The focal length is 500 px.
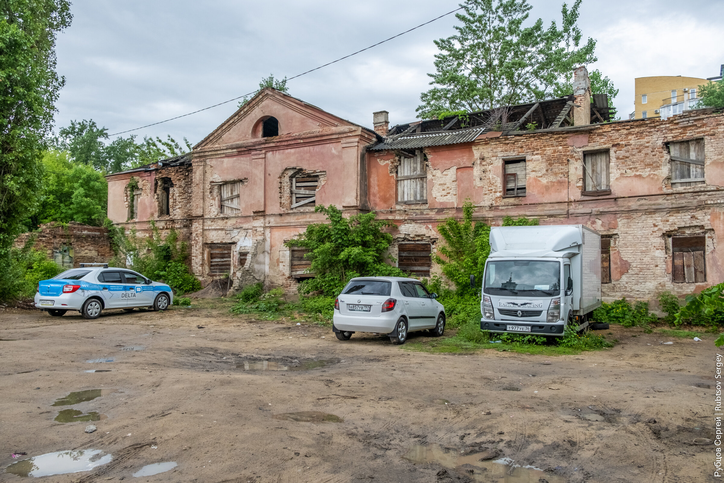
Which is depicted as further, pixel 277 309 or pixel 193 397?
pixel 277 309

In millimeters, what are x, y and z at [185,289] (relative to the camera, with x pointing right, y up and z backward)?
(-8227, -2217, -23422)

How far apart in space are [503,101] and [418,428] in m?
29.4

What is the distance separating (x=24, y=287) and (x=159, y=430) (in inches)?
617

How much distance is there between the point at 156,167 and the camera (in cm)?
2622

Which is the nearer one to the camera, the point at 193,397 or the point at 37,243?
the point at 193,397

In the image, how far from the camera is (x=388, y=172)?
806 inches

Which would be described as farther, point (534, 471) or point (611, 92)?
point (611, 92)

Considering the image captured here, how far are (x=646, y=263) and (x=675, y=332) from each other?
8.46ft

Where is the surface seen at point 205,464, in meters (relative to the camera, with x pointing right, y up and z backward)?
(-1.34, -1.91, -4.30)

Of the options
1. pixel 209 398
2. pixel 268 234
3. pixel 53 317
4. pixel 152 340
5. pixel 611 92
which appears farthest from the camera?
pixel 611 92

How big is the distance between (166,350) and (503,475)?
26.3ft

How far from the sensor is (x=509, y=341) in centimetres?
1181

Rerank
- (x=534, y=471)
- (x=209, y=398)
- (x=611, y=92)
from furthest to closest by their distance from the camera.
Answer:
(x=611, y=92)
(x=209, y=398)
(x=534, y=471)

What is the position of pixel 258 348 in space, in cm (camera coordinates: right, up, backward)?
(-232, -239, -1119)

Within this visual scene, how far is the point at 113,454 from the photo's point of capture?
14.7 feet

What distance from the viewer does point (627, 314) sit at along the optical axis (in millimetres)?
15516

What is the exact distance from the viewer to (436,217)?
19156mm

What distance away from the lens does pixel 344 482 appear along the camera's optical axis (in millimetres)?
4062

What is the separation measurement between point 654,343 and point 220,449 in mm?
11783

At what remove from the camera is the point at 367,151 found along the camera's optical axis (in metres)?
20.8

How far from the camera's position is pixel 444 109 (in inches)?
1299

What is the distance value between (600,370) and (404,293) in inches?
186
